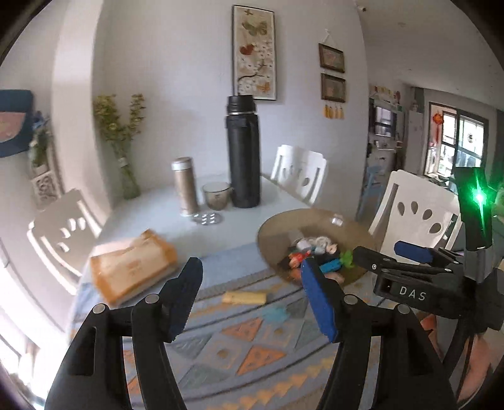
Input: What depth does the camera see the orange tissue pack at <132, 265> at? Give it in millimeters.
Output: 329 mm
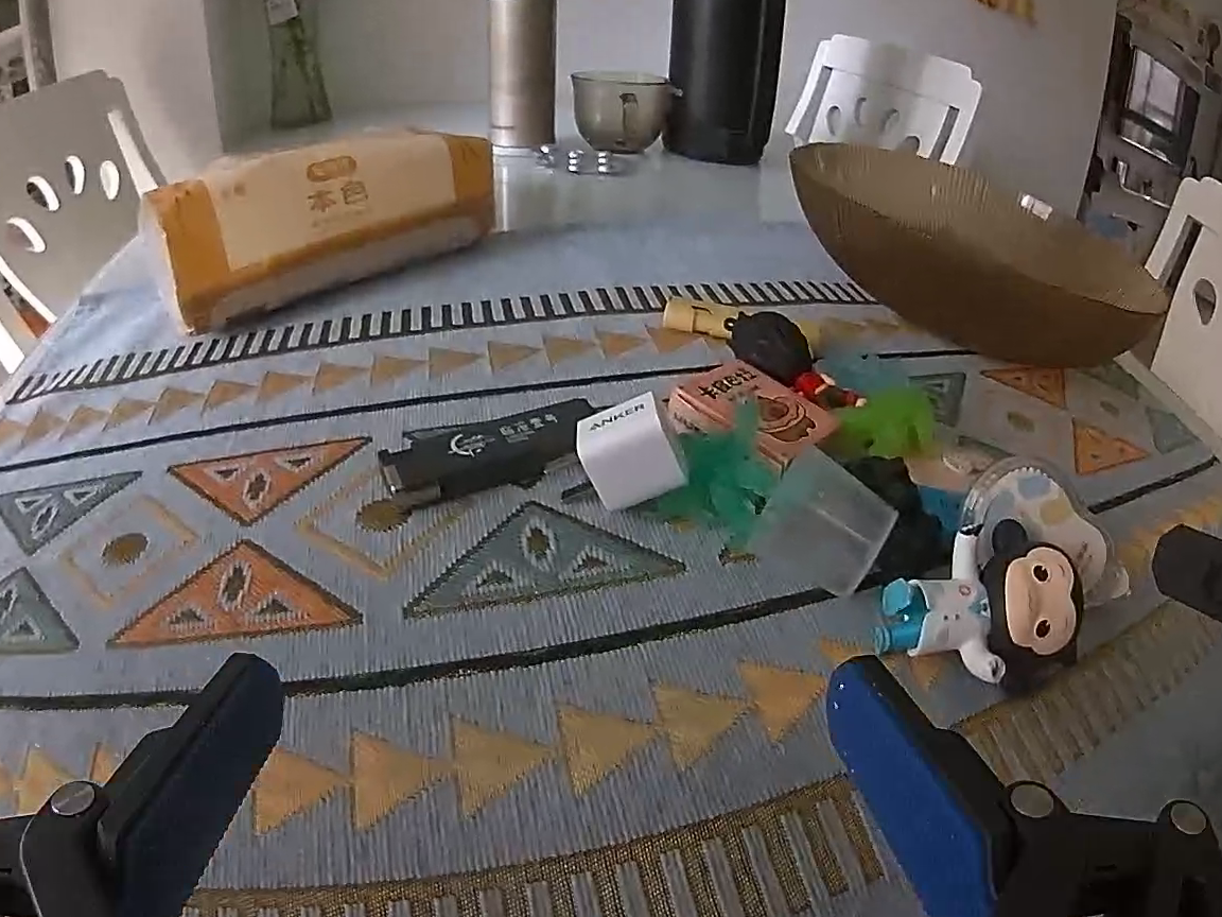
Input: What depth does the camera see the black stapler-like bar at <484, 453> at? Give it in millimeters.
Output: 224 mm
